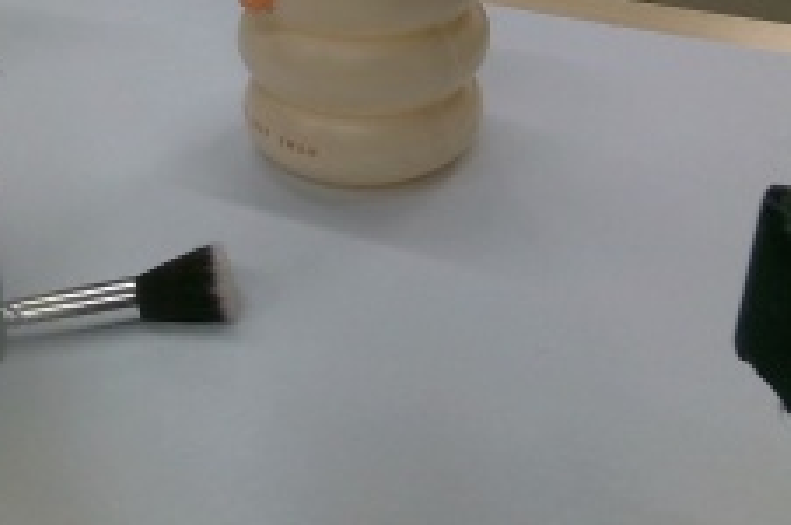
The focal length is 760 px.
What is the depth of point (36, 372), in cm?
22.9
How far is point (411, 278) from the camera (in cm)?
25.9
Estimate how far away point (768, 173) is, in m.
0.30
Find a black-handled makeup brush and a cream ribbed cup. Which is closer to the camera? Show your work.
Black-handled makeup brush: at (159, 288), depth ≈ 24.1 cm
Cream ribbed cup: at (365, 36), depth ≈ 26.7 cm
Depths: 24.1 < 26.7
Answer: black-handled makeup brush
